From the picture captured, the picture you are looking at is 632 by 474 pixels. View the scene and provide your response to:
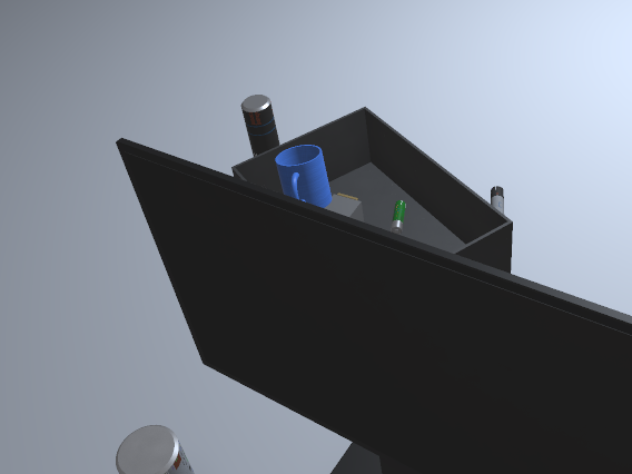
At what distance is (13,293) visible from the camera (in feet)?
4.151

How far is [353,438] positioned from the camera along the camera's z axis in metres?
0.803

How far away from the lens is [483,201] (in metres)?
1.085

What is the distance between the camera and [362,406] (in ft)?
2.435

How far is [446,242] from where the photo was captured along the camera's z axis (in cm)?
120.3

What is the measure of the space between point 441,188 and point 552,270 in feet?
0.686

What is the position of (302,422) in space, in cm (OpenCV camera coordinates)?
(-1.8, 24.4, 100.2)

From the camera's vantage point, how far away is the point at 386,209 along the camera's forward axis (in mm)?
1279

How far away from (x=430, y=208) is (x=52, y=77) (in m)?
1.031

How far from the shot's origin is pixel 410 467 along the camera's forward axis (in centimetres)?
76.8

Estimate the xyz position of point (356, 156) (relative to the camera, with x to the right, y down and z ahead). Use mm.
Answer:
(73, -145, 1354)

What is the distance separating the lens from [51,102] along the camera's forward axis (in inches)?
67.22

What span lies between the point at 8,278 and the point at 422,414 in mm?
873

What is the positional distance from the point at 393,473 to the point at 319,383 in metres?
0.148

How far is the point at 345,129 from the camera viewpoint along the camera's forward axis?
1.306m

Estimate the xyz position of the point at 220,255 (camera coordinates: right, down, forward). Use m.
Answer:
(-0.089, 0.017, 0.713)
